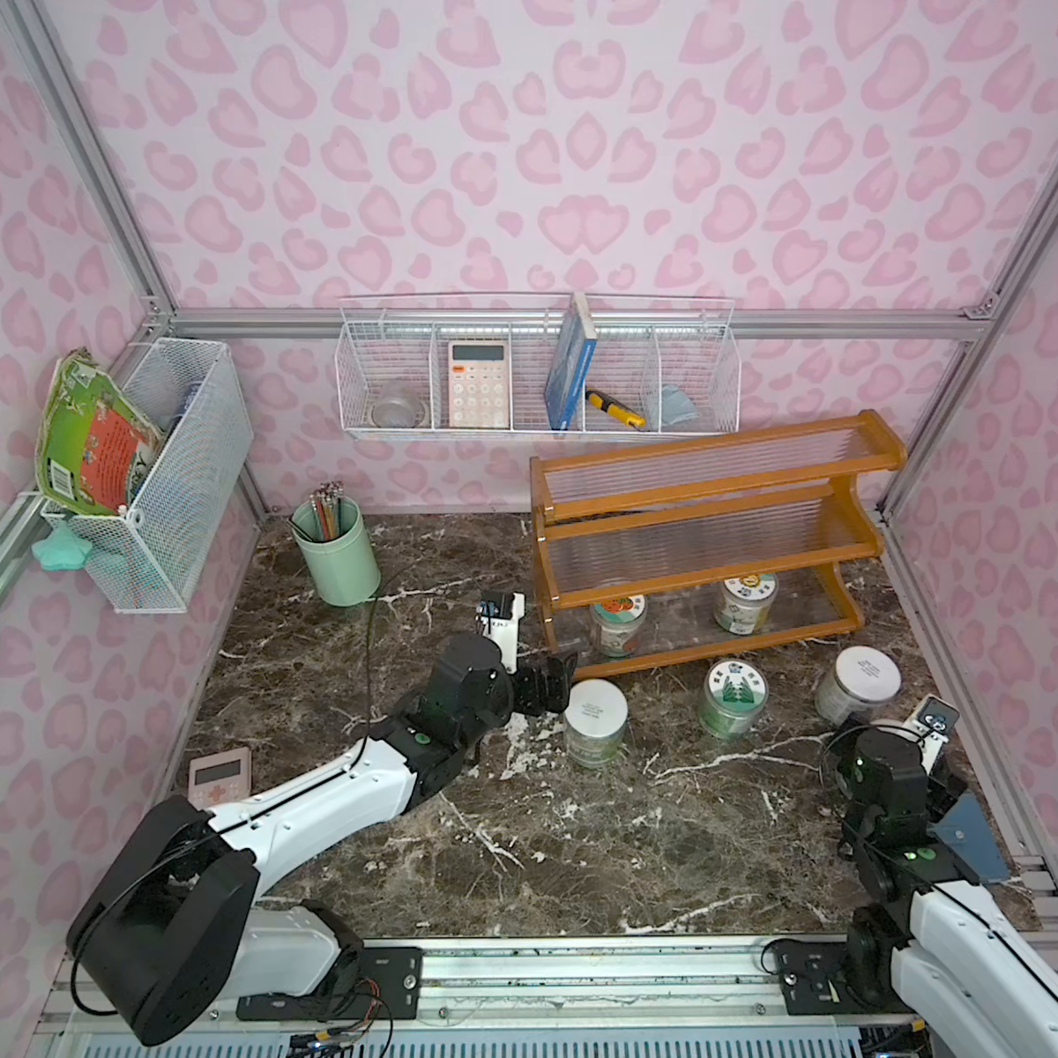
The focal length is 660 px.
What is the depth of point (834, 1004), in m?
0.73
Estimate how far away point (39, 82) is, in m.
0.73
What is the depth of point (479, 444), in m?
1.17
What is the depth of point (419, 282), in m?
0.95
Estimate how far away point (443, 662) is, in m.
0.64
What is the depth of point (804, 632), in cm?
103.5
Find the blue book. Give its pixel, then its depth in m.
(571, 359), 0.894 m
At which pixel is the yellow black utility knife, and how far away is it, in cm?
(623, 413), 96.5 cm
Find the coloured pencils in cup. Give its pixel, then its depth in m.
(326, 503), 1.003 m
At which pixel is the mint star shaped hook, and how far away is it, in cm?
(64, 550), 63.9 cm
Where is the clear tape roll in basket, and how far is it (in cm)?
(388, 412), 98.3 cm
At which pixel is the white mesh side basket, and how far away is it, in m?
(152, 557), 0.743 m
